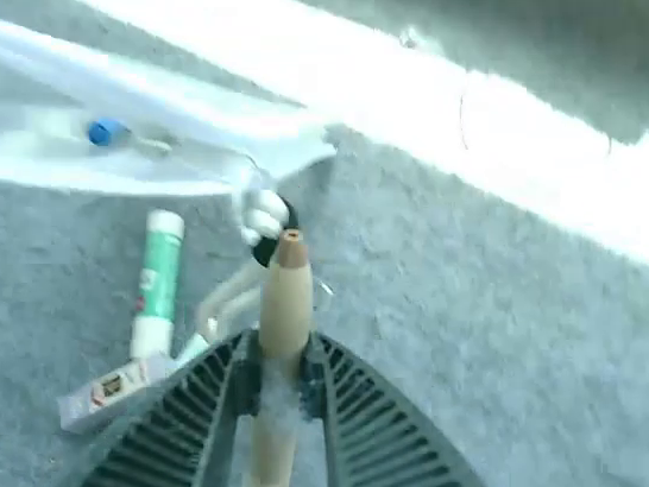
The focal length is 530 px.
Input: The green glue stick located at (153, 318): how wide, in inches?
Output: 0.7 in
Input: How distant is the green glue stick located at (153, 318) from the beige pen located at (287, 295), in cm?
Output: 18.7 cm
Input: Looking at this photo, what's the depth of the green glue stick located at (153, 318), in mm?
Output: 282 mm
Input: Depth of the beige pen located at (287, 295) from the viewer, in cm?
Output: 11.5 cm
